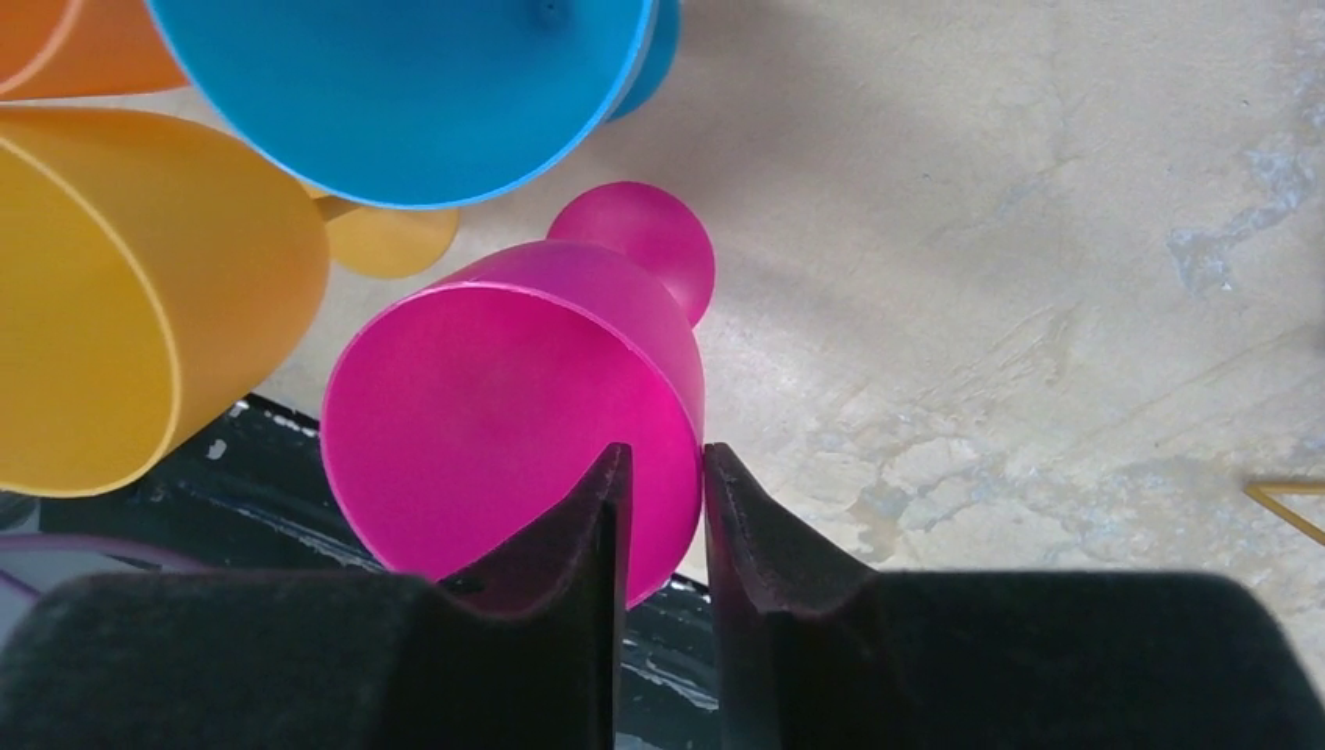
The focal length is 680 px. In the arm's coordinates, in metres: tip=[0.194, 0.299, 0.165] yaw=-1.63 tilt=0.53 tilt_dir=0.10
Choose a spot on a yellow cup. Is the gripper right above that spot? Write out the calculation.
Yellow cup: at (163, 238)
Spot straight below the gripper: (702, 298)
Gap right in the picture ≈ -0.100 m
Gap up in the picture ≈ 0.048 m
Picture right, in the arm's axes = (cos(yaw), sin(yaw)) = (cos(-1.63), sin(-1.63)) = (-0.059, -0.998)
Picture up, in the arm's axes = (-sin(yaw), cos(yaw)) = (0.998, -0.059)
Move = gap right · picture right + gap up · picture up = -0.100 · (-0.059, -0.998) + 0.048 · (0.998, -0.059) = (0.054, 0.097) m
Goal = tip + move = (0.194, 0.299) + (0.054, 0.097) = (0.248, 0.396) m
Length of the move = √(0.054² + 0.097²) = 0.111 m
Lined up (within 0.02 m)? 0.111 ≥ 0.02, so no
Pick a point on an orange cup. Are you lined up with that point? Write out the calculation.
Orange cup: at (80, 46)
Spot straight below the gripper: (702, 298)
Gap right in the picture ≈ -0.102 m
Gap up in the picture ≈ 0.082 m
Picture right, in the arm's axes = (cos(yaw), sin(yaw)) = (cos(-1.63), sin(-1.63)) = (-0.059, -0.998)
Picture up, in the arm's axes = (-sin(yaw), cos(yaw)) = (0.998, -0.059)
Move = gap right · picture right + gap up · picture up = -0.102 · (-0.059, -0.998) + 0.082 · (0.998, -0.059) = (0.088, 0.097) m
Goal = tip + move = (0.194, 0.299) + (0.088, 0.097) = (0.282, 0.396) m
Length of the move = √(0.088² + 0.097²) = 0.131 m
Lined up (within 0.02 m)? 0.131 ≥ 0.02, so no
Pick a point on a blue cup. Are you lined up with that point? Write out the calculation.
Blue cup: at (416, 102)
Spot straight below the gripper: (702, 298)
Gap right in the picture ≈ -0.057 m
Gap up in the picture ≈ 0.074 m
Picture right, in the arm's axes = (cos(yaw), sin(yaw)) = (cos(-1.63), sin(-1.63)) = (-0.059, -0.998)
Picture up, in the arm's axes = (-sin(yaw), cos(yaw)) = (0.998, -0.059)
Move = gap right · picture right + gap up · picture up = -0.057 · (-0.059, -0.998) + 0.074 · (0.998, -0.059) = (0.077, 0.053) m
Goal = tip + move = (0.194, 0.299) + (0.077, 0.053) = (0.271, 0.352) m
Length of the move = √(0.077² + 0.053²) = 0.093 m
Lined up (within 0.02 m)? 0.093 ≥ 0.02, so no
